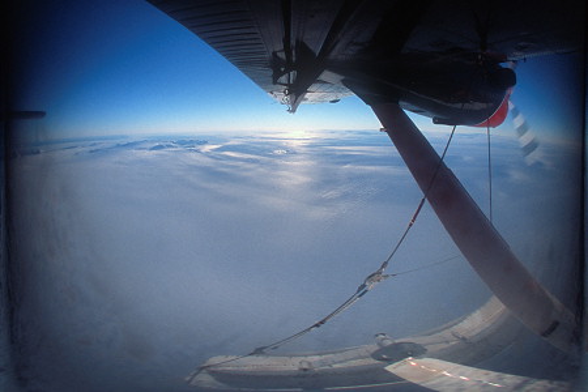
does the camera sit more than 300 centimeters from the diagonal support strut located at [478, 234]
True or false? Answer: false
How far into the scene is the spot at pixel [529, 0], counting from the camera, in cm? Answer: 140
Does the gap between the lens and the spot at pixel [576, 157] exceed 70 centimeters? True or false? Answer: true
